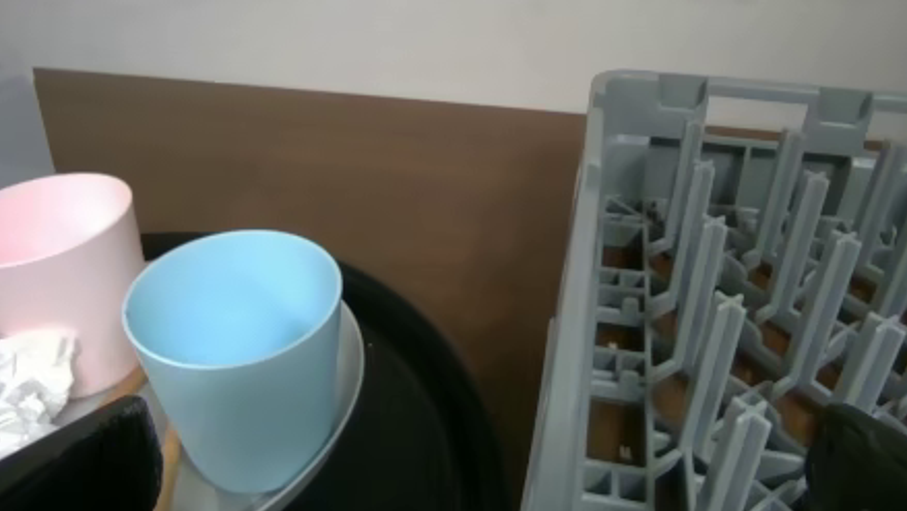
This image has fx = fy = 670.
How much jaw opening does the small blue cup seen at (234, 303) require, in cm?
6.3 centimeters.
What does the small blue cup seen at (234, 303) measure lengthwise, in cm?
9.8 centimeters.
